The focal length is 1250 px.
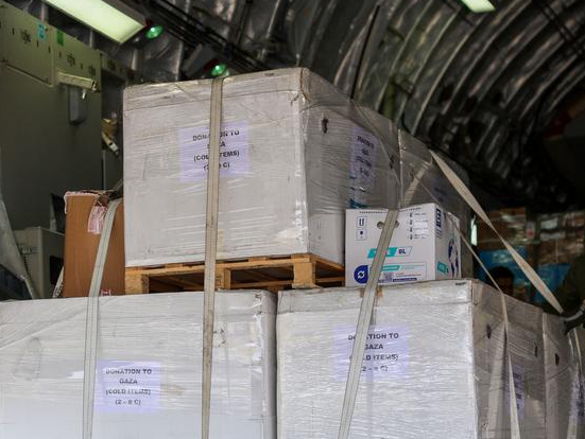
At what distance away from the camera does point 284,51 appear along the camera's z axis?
10.3m

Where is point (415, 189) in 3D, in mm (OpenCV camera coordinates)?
(626, -154, 6364)

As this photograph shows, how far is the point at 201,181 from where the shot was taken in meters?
5.38

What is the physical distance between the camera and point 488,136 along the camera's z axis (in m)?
14.2

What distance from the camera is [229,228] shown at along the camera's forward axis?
529cm

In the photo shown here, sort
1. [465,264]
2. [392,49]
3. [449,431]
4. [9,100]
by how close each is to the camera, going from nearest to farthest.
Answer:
[449,431]
[465,264]
[9,100]
[392,49]

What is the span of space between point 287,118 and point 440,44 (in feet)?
24.0

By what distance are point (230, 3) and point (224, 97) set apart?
458 cm

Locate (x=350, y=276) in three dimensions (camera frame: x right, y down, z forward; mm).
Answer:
(253, 246, 5423)

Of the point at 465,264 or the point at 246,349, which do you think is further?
the point at 465,264

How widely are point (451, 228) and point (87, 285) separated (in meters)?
1.70

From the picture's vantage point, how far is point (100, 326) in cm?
528

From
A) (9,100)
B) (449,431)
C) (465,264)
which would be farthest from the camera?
(9,100)

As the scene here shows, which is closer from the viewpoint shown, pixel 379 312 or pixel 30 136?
pixel 379 312

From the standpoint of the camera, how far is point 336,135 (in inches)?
217

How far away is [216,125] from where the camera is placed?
5339mm

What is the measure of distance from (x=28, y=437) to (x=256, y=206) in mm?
1381

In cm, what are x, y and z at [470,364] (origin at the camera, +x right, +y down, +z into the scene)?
(68, 55, 478)

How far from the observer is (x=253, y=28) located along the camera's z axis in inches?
397

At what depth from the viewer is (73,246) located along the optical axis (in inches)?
232

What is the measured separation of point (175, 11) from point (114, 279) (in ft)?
13.3

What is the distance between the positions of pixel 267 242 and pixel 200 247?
311mm

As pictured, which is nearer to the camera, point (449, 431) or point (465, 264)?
point (449, 431)
